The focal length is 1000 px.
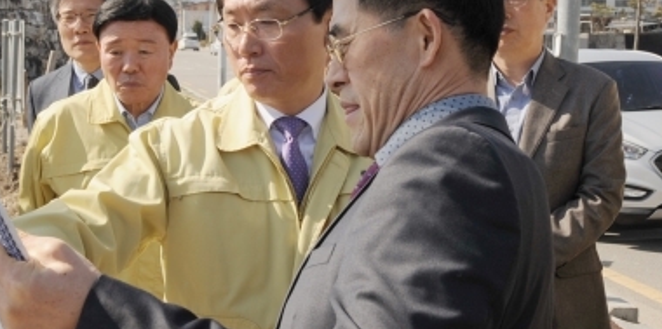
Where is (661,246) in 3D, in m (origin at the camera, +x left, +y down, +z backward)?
(-2.97, 0.75, -9.32)

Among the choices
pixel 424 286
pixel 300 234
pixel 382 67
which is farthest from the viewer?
pixel 300 234

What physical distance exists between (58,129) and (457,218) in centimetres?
267

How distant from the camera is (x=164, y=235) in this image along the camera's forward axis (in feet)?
7.25

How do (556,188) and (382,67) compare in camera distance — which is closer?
(382,67)

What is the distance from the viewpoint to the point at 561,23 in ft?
23.7

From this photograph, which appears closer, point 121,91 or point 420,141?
point 420,141

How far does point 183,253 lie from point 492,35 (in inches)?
39.6

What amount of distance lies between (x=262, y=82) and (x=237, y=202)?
373 millimetres

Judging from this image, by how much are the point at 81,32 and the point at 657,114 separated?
22.5 ft

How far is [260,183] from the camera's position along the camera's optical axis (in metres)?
2.30

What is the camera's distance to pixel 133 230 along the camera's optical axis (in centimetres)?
206

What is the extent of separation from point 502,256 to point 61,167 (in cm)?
262

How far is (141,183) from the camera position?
84.6 inches

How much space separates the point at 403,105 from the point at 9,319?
0.63 m

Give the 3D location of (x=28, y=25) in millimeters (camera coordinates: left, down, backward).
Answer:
(6477, -2995, -21175)

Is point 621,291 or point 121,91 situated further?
point 621,291

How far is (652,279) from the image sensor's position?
796cm

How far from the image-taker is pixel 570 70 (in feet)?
11.3

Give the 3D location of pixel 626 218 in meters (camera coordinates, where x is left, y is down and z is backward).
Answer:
(-2.68, 0.50, -9.41)

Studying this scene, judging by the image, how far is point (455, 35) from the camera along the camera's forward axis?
1426mm

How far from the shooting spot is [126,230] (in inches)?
80.3

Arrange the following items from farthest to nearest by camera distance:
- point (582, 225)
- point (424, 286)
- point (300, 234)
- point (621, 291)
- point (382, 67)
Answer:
point (621, 291)
point (582, 225)
point (300, 234)
point (382, 67)
point (424, 286)
